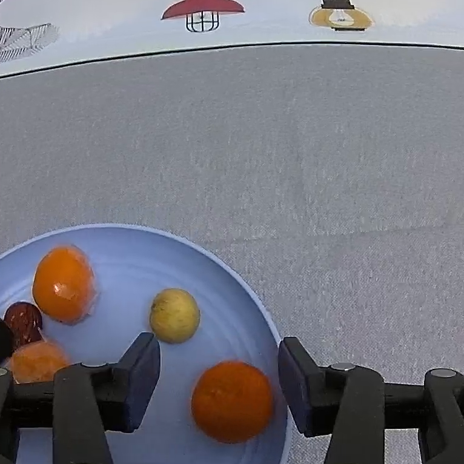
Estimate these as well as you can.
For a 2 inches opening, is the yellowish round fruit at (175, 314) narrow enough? Yes
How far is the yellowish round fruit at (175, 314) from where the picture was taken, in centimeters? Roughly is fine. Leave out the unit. 22
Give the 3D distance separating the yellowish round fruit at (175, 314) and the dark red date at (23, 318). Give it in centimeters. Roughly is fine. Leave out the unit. 9
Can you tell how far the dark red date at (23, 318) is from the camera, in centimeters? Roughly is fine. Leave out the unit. 23
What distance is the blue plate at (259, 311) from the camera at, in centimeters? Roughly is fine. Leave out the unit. 21
